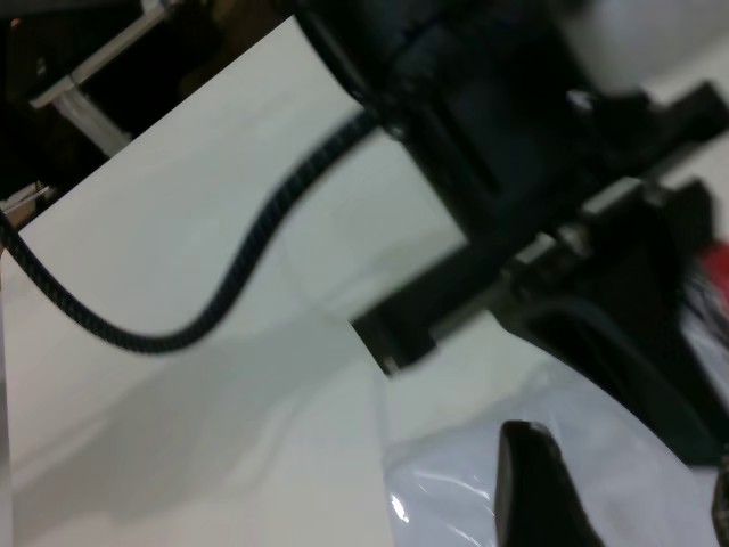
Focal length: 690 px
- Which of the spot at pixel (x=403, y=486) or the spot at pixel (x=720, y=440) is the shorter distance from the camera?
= spot at pixel (x=720, y=440)
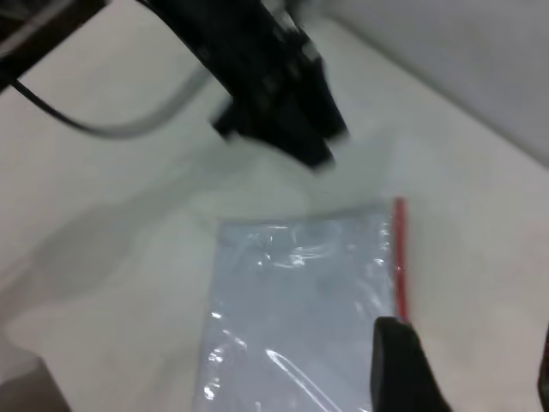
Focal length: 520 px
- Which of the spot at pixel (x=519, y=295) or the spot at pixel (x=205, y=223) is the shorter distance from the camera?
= spot at pixel (x=519, y=295)
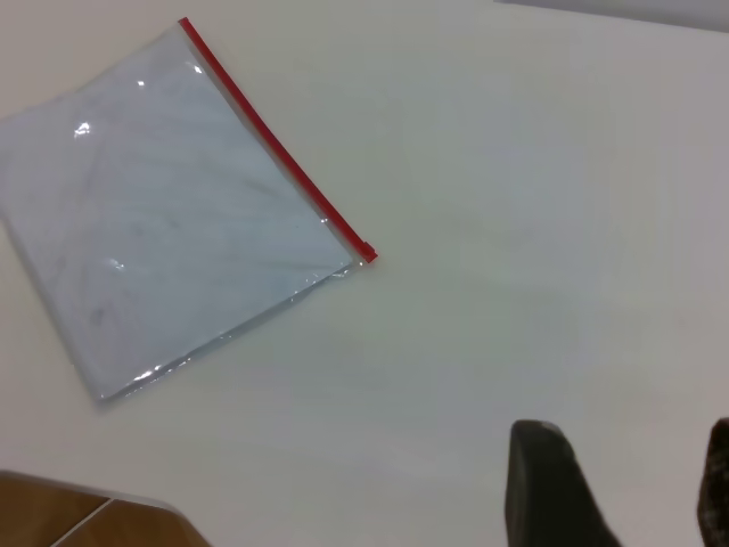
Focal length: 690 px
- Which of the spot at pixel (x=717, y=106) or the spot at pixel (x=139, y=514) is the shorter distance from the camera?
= spot at pixel (x=139, y=514)
